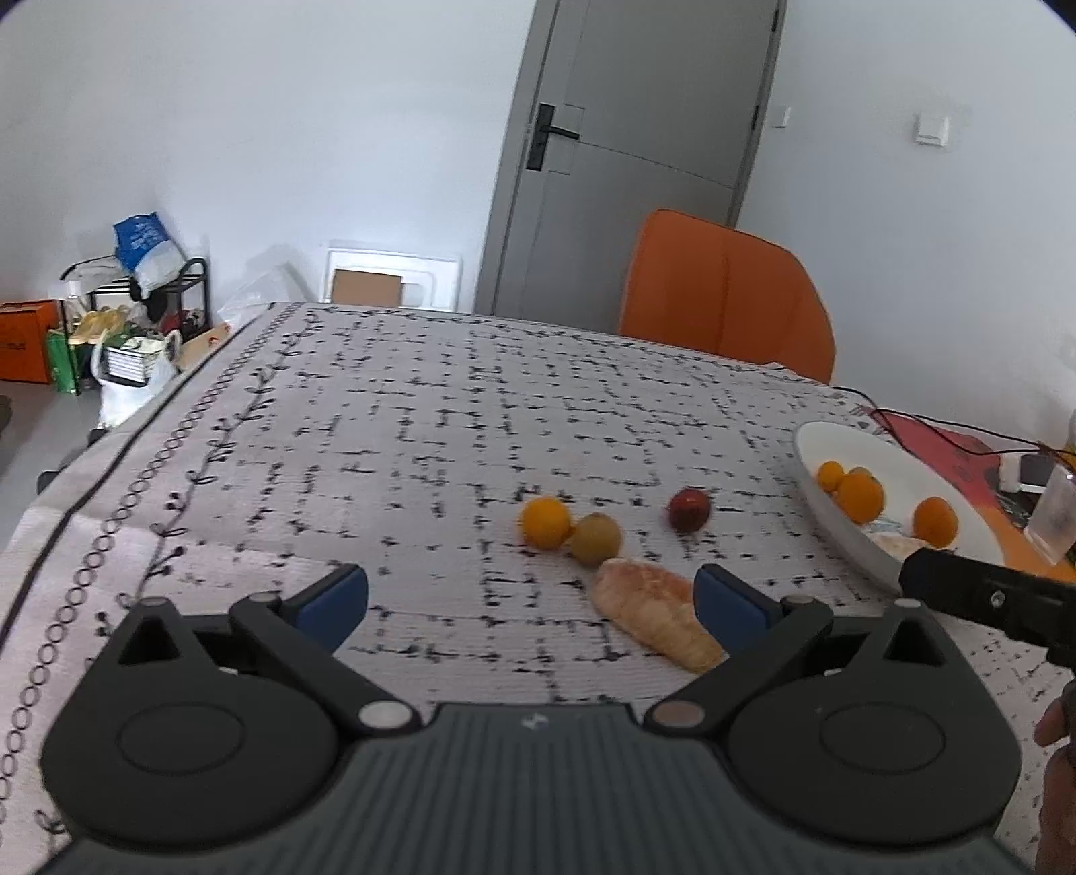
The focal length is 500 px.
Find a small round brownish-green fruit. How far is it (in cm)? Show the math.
Location: (596, 539)
Endpoints: (571, 552), (618, 526)
Span in the image = sqrt((618 - 571)^2 + (552 - 526)^2) = 54 px
True span ≈ 2.5 cm
Depth = focal length * true span / span in the image = 500 * 2.5 / 54 = 23.1 cm
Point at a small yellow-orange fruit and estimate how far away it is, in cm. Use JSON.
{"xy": [935, 523], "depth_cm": 28.2}
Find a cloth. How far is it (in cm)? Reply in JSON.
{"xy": [390, 441], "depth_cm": 28.3}
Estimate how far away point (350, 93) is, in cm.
123.6
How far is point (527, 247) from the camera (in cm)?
161.6
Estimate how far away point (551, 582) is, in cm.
22.3
